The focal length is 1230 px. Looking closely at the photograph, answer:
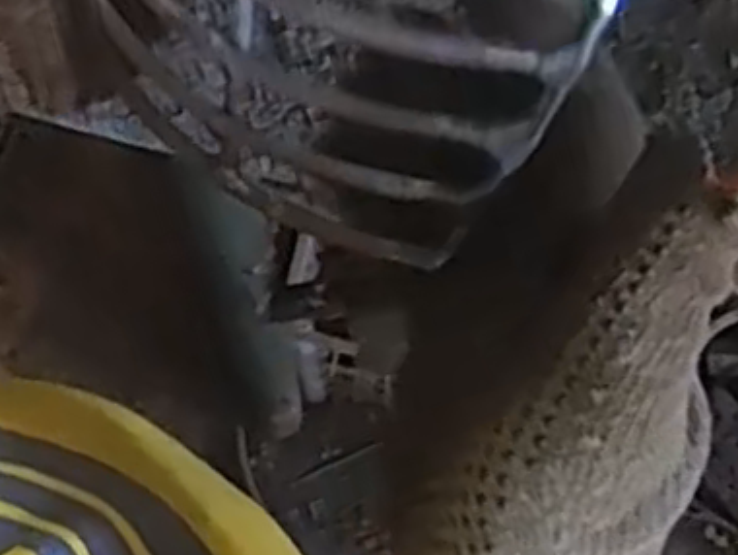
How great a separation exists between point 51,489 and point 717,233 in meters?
0.181

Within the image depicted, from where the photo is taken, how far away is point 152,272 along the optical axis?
152.2cm

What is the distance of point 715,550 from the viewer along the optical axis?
4.118 ft

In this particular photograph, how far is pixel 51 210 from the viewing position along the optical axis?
149.0cm

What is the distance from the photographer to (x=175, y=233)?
1523mm

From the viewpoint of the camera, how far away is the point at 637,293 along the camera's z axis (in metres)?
0.242

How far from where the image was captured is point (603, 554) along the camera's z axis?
25.0 cm

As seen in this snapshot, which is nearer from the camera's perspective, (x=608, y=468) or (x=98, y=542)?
(x=608, y=468)

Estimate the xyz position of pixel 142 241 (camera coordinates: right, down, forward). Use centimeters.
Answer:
(-28.0, -4.4, 151.9)

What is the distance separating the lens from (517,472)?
0.247 m

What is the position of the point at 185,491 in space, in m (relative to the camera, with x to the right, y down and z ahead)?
(-0.055, 0.065, 0.364)

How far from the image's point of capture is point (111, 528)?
0.318 meters

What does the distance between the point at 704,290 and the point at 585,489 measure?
46mm

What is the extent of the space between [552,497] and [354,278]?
0.593 meters

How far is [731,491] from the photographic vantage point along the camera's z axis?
111.1 centimetres

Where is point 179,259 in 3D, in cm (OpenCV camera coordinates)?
(-23.6, -2.3, 152.5)

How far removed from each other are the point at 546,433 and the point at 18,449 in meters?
0.152

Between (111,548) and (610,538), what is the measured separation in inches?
5.22

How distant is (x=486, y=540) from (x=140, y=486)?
13.0cm
